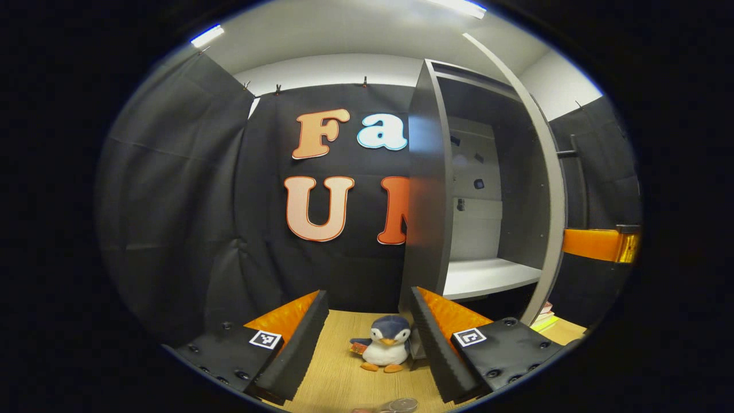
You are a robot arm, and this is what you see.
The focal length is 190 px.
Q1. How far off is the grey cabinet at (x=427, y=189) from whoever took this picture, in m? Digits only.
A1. 0.388

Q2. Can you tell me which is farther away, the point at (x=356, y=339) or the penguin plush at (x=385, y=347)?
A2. point at (x=356, y=339)

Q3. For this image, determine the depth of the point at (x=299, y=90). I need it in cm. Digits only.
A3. 79.9

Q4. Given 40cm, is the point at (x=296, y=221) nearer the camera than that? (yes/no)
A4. no

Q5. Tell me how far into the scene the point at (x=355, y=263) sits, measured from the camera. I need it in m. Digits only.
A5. 0.710

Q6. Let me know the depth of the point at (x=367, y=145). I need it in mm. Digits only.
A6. 756

